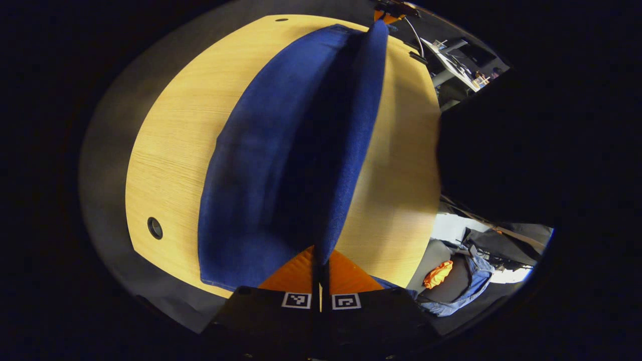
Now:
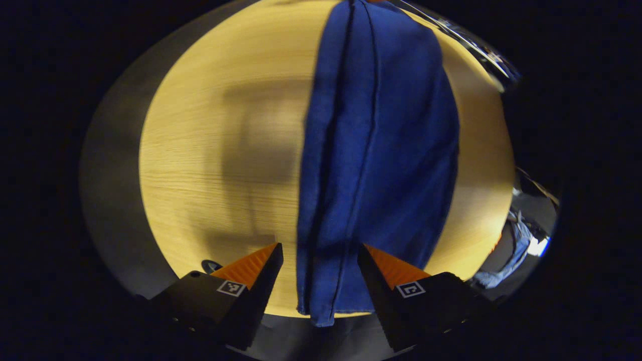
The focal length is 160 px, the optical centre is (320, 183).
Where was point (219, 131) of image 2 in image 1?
[192, 137]
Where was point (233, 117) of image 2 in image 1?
[200, 131]
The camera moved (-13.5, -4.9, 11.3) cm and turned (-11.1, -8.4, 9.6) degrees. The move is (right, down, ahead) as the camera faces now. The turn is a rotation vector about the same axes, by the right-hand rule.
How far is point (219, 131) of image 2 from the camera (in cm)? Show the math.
Match in image 1: (192, 137)
Lens distortion: too large to triangulate
Depth ~ 14.1 cm
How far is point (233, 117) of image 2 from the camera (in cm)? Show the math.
Match in image 1: (200, 131)
Lens distortion: too large to triangulate
Depth ~ 13.9 cm
